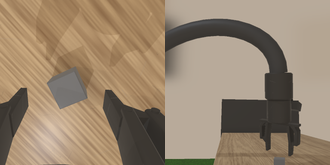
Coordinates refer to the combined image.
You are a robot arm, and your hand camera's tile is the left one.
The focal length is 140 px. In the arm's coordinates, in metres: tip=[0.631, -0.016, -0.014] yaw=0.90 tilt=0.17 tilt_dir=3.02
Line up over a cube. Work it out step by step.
Cube: at (67, 88)
Going straight down, the gripper lands at: (67, 92)
Error right in the picture ≈ 0.000 m
Error up in the picture ≈ 0.004 m
Picture right, in the arm's axes = (cos(yaw), sin(yaw)) = (cos(0.90), sin(0.90)) = (0.622, 0.783)
Picture up, in the arm's axes = (-sin(yaw), cos(yaw)) = (-0.783, 0.622)
Move = error right × picture right + error up × picture up = 0.000 × (0.622, 0.783) + 0.004 × (-0.783, 0.622) = (-0.003, 0.002) m
Goal = tip + move = (0.631, -0.016) + (-0.003, 0.002) = (0.628, -0.014) m
Length of the move = √((-0.003)² + 0.002²) = 0.004 m
Lined up to begin with (within 0.02 m)? 0.004 < 0.02, so yes
